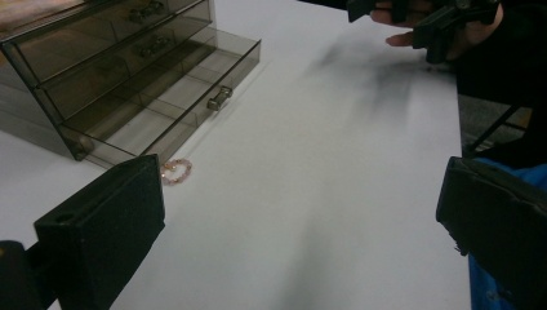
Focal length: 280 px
Now determine: point column 494, row 227 or point column 306, row 31, which is farther from the camera?
A. point column 306, row 31
B. point column 494, row 227
A. point column 306, row 31
Measure how far point column 502, row 111 and point column 498, row 131 are from each other.
A. 109 mm
B. 357 mm
C. 197 mm
C. 197 mm
Between point column 390, row 107 and point column 502, row 111, which is at greater depth?
A. point column 502, row 111
B. point column 390, row 107
A. point column 502, row 111
Using depth, how far is point column 390, row 107 from point column 98, row 65?
A. 295 mm
B. 164 mm
C. 956 mm
D. 531 mm
A. 295 mm
Who's closer to the camera, point column 310, row 196 or point column 498, row 131?
A. point column 310, row 196
B. point column 498, row 131
A. point column 310, row 196
camera to point column 98, row 65 distance pls
A. 226 mm
B. 333 mm
A. 226 mm
